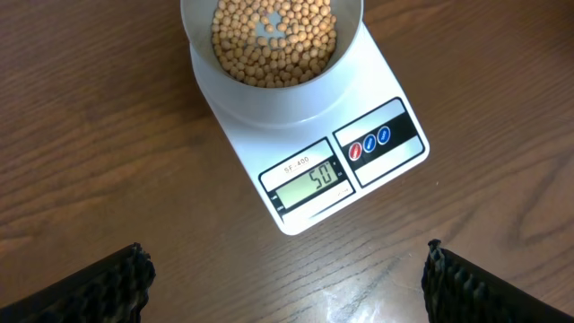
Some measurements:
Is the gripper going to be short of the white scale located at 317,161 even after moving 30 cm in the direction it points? nope
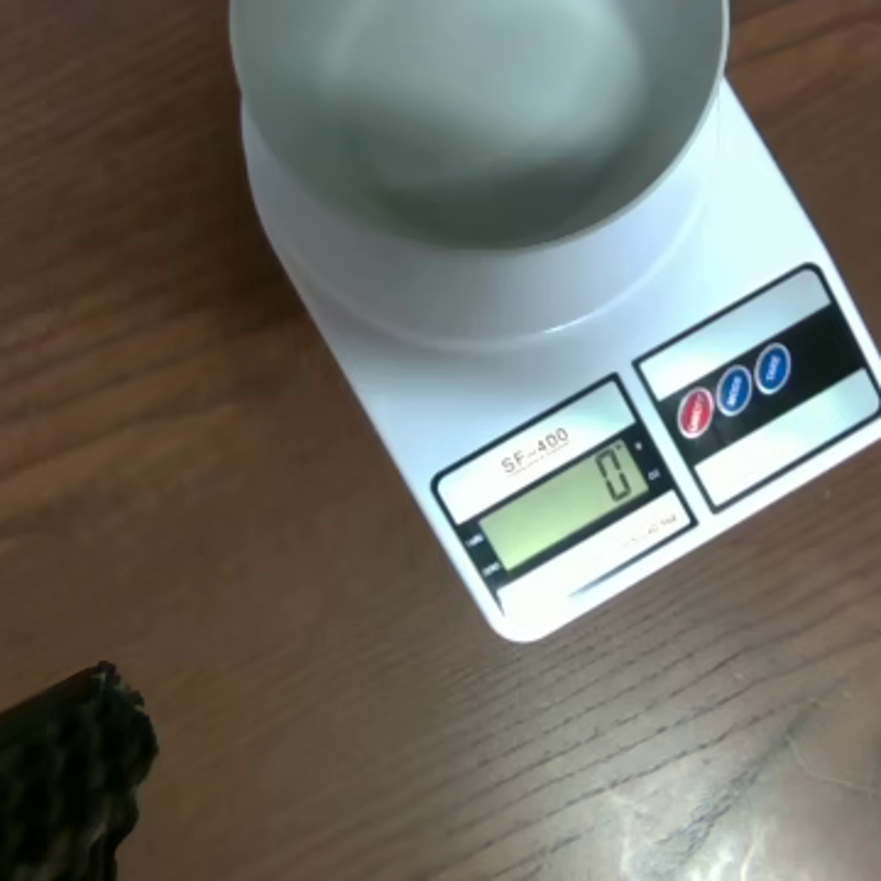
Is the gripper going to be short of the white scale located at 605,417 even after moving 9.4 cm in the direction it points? yep
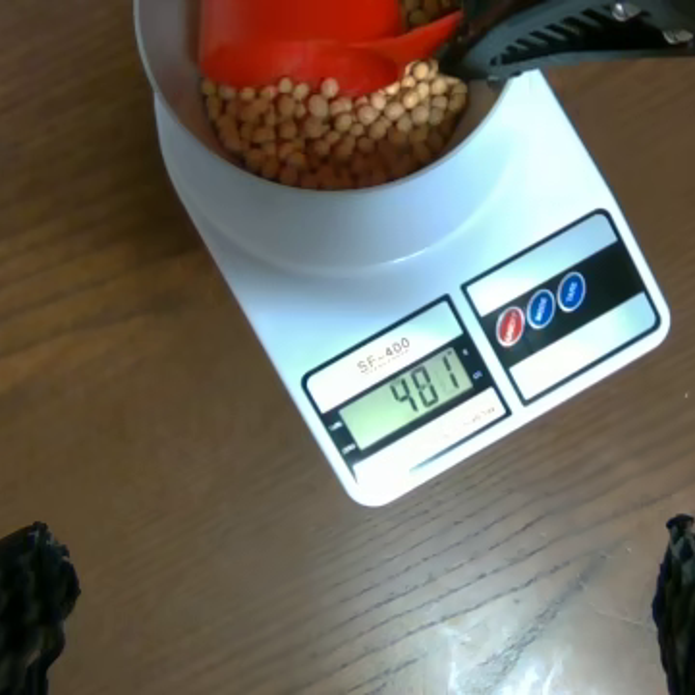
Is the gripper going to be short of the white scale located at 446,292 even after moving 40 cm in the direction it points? nope
